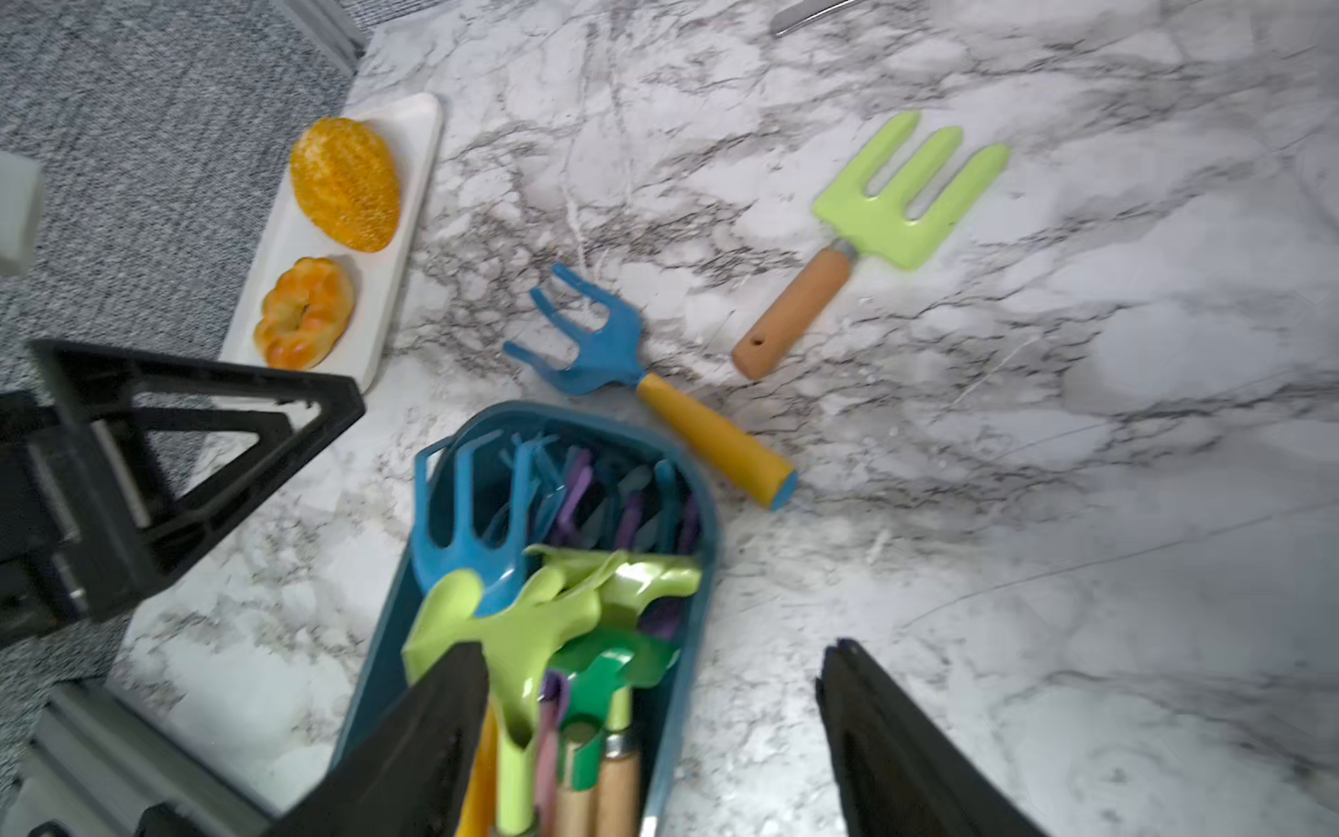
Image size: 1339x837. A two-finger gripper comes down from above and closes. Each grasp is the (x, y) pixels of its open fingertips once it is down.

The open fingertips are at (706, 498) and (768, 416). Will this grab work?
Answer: Yes

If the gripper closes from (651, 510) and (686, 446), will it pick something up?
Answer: No

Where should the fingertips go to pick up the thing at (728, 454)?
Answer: [[691, 472], [736, 407]]

